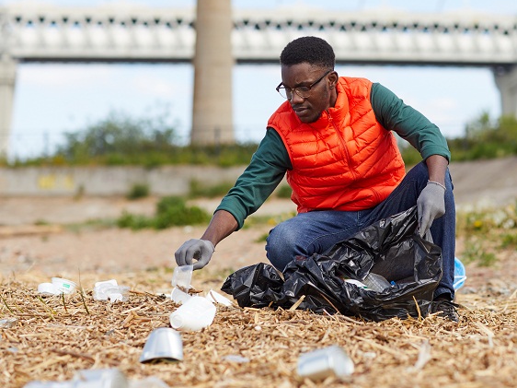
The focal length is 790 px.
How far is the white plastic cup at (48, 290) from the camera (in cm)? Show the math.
Edge pixels: (37, 289), (62, 289)
Real span ≈ 14.6 cm
Span in the image = 62 - 37 = 25 px
Distance from the camera = focal length * real span / span in the image = 790 * 14.6 / 25 = 461.4 cm
